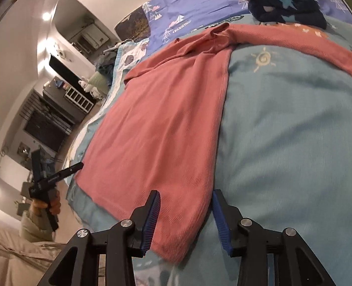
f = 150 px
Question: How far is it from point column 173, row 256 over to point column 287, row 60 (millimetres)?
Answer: about 250 millimetres

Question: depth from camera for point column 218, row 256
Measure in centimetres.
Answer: about 9 centimetres

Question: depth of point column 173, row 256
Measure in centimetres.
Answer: about 10 centimetres

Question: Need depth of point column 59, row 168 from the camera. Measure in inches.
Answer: about 129 inches

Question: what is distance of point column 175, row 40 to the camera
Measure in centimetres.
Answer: about 45 centimetres

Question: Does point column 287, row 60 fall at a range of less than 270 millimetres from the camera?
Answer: yes

